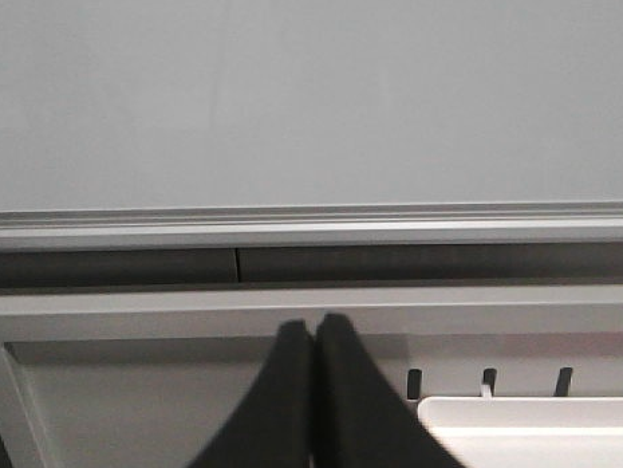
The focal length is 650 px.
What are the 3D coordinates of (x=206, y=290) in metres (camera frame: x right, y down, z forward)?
(-0.052, 0.028, 0.330)

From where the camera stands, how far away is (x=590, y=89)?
258 millimetres

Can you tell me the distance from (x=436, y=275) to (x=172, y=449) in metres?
0.190

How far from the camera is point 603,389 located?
362 millimetres

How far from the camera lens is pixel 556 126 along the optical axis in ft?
0.876

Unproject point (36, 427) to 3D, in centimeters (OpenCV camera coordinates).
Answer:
(-15.3, 10.7, 38.0)

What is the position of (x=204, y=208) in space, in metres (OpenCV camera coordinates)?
(-0.048, -0.011, 0.292)

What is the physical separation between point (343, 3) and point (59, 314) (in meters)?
0.202

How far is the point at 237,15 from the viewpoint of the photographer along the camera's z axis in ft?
0.803

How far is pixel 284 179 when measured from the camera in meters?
0.283

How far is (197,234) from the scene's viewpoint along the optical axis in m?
0.295

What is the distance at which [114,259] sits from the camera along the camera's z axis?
31.5 cm

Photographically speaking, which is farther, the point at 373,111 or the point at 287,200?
the point at 287,200

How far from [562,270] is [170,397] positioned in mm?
217

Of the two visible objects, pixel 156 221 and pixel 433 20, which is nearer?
pixel 433 20

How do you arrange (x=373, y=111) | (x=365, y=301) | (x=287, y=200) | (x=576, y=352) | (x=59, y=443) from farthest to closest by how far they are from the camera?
(x=59, y=443), (x=576, y=352), (x=365, y=301), (x=287, y=200), (x=373, y=111)

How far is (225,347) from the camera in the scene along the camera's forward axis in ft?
1.133

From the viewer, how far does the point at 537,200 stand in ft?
0.947

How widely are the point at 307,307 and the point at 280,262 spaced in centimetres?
2.5

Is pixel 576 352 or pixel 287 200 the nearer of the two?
pixel 287 200

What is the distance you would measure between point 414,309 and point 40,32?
20.3cm

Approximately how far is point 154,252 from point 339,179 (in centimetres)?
9.5

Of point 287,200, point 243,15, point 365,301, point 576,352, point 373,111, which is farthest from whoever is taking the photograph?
point 576,352
